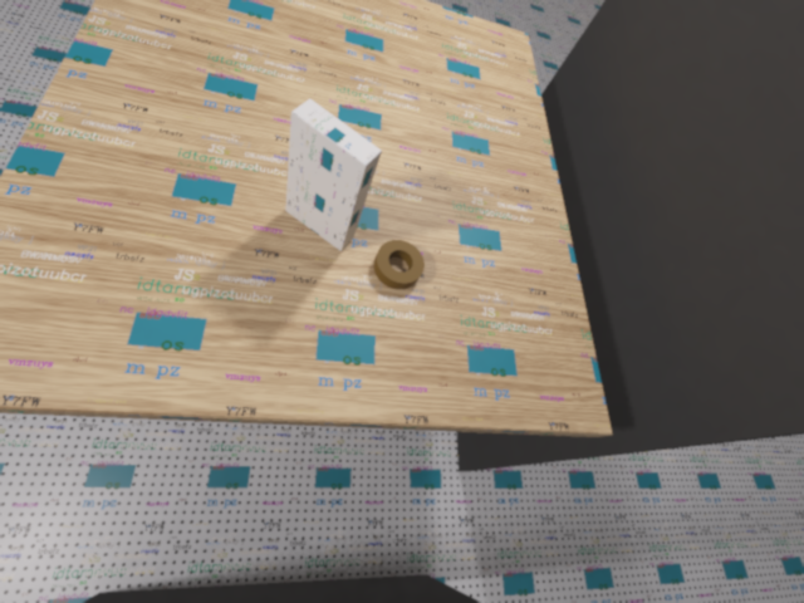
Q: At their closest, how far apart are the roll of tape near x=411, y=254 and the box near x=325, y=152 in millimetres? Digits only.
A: 38
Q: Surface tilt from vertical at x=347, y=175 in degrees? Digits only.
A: 0
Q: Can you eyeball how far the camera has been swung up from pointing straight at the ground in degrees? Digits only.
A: 30
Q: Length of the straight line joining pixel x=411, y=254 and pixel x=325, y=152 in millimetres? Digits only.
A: 175
